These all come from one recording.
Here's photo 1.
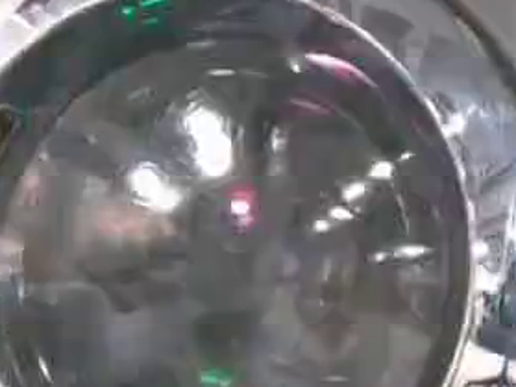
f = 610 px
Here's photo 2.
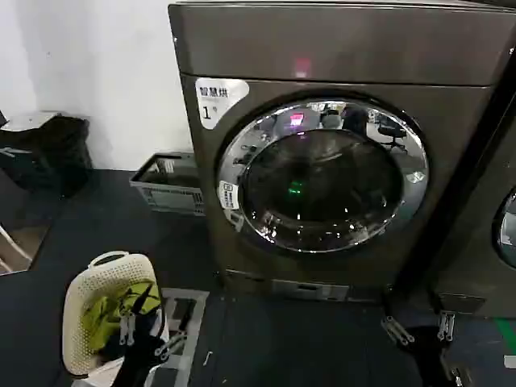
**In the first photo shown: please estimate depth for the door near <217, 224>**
54.4 cm

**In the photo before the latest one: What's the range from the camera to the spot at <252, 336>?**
52.5 cm

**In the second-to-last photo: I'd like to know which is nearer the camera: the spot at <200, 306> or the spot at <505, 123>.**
the spot at <505, 123>

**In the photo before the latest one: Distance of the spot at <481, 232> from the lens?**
45.6 cm

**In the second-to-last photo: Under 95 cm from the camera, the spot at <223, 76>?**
yes

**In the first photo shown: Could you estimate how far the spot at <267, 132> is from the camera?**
54.5 cm

